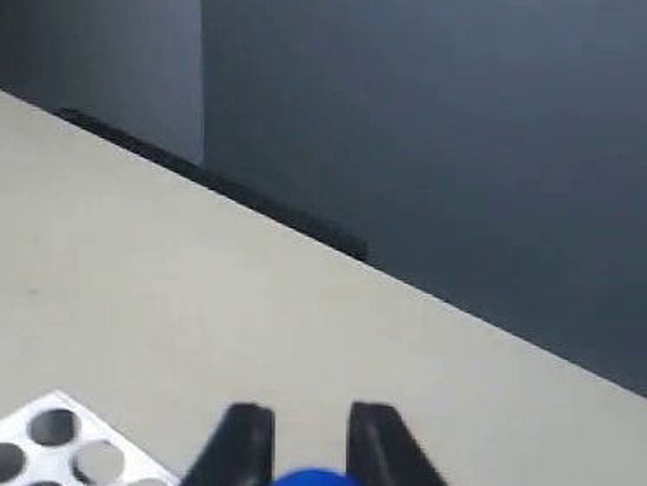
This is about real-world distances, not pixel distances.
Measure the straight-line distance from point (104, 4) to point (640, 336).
It comes to 901 mm.
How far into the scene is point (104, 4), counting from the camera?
The camera is 1287 mm from point (104, 4).
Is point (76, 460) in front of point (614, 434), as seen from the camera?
yes
